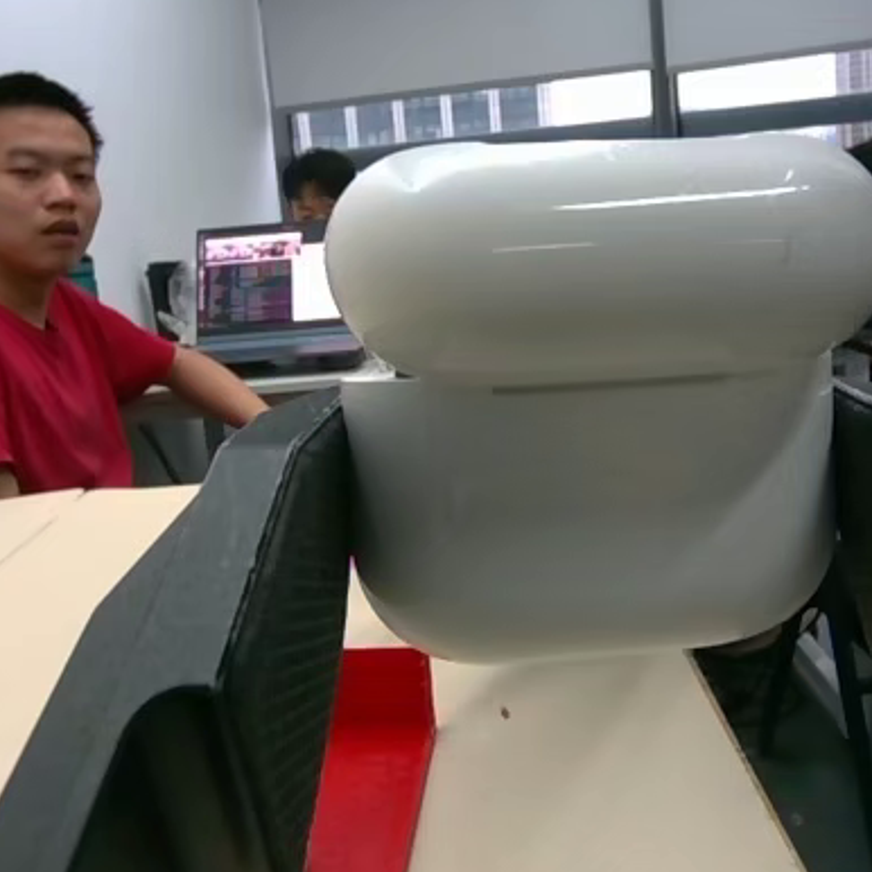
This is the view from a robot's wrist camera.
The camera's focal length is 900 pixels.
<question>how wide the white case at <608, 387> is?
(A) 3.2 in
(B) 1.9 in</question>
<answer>(B)</answer>
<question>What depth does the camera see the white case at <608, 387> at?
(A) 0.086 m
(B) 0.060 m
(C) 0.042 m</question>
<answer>(A)</answer>
